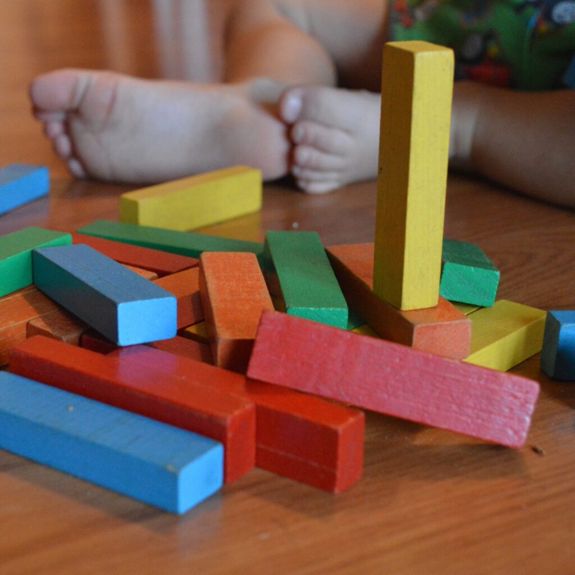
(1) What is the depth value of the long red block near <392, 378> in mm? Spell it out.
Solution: three hundred eighty-nine millimetres
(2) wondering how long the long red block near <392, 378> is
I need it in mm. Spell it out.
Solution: eighty-five millimetres
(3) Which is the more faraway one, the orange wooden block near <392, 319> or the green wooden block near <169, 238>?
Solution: the green wooden block
